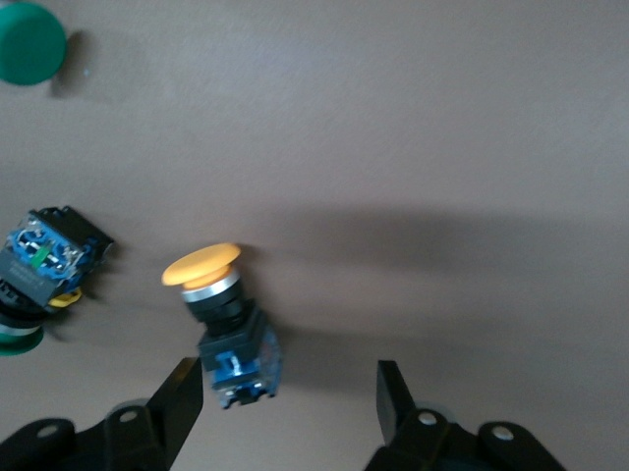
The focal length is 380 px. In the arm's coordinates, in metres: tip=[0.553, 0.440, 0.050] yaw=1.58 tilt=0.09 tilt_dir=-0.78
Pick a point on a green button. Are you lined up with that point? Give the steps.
Green button: pixel (31, 33)
Where the gripper would land: (303, 324)
Offset right in the image ~ -0.116 m
Offset up in the image ~ 0.149 m
Image right, in the arm's axes = (cos(yaw), sin(yaw)) = (cos(1.58), sin(1.58)) = (-0.009, 1.000)
Image up, in the arm's axes = (-sin(yaw), cos(yaw)) = (-1.000, -0.009)
Move = offset right * image right + offset up * image up = -0.116 * (-0.009, 1.000) + 0.149 * (-1.000, -0.009) = (-0.148, -0.117) m
New position = tip + move = (0.553, 0.440) + (-0.148, -0.117) = (0.405, 0.323) m
Distance to move = sqrt((-0.148)**2 + (-0.117)**2) = 0.189 m
Lined up (within 0.02 m)? 0.189 >= 0.02, so no
